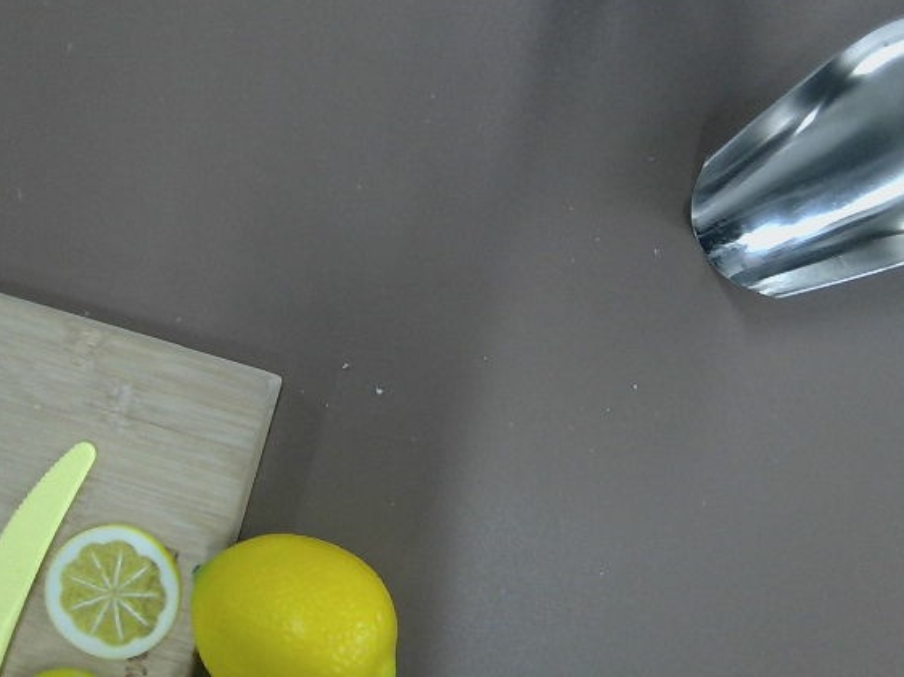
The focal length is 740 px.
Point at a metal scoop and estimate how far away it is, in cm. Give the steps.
Location: (887, 163)
Edge pixels: (835, 56), (897, 264)
Apparent span = √((897 - 835)² + (264 - 56)²) = 217 px
Actual span ≈ 9.3 cm
Depth = focal length × actual span / apparent span = 740 × 9.3 / 217 = 31.7 cm
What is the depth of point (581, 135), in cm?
34.5
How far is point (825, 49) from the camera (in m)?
0.345
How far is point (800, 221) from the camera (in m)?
0.326
